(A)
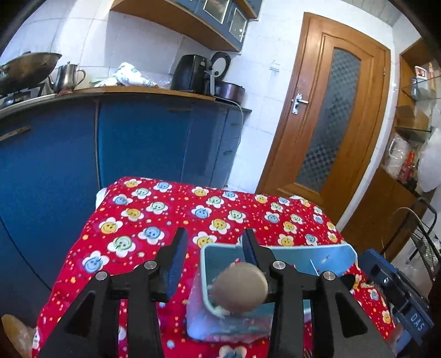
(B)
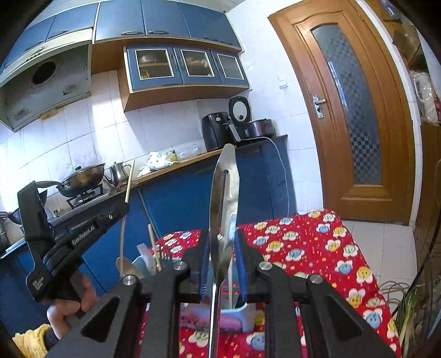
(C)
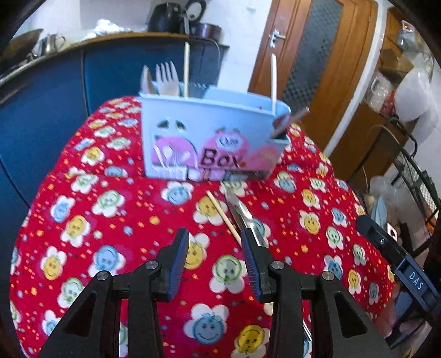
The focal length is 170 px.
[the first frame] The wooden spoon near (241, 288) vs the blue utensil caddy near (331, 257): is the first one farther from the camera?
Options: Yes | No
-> No
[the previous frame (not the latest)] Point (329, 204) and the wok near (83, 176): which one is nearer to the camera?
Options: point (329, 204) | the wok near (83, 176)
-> the wok near (83, 176)
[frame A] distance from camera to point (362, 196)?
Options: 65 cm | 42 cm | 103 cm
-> 103 cm
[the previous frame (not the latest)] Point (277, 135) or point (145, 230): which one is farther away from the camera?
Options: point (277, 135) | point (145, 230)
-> point (277, 135)
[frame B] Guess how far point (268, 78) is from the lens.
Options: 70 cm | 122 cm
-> 122 cm
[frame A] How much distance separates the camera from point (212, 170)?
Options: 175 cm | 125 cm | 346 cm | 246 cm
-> 125 cm
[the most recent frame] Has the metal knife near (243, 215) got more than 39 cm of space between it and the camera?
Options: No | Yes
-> No
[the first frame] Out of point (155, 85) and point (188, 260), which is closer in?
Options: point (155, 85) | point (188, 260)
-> point (188, 260)
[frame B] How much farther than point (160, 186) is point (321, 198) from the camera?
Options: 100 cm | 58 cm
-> 58 cm
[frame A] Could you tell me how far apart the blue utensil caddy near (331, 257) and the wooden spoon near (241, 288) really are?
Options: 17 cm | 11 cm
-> 17 cm
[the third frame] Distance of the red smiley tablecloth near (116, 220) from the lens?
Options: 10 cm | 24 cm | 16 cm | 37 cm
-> 16 cm
